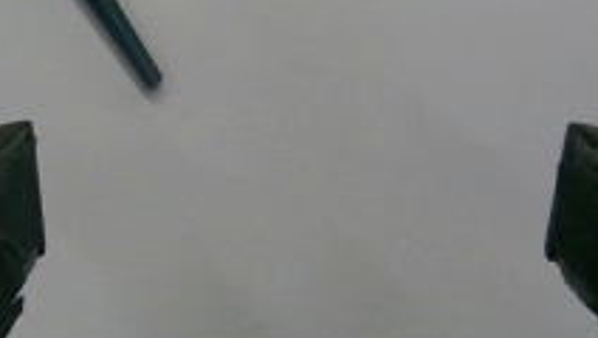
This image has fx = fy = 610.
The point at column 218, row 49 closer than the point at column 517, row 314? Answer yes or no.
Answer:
no
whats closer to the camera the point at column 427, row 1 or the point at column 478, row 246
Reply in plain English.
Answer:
In the depth comparison of the point at column 427, row 1 and the point at column 478, row 246, the closer one is the point at column 478, row 246.
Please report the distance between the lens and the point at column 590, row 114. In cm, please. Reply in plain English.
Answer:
From the lens, the point at column 590, row 114 is about 21.5 cm away.
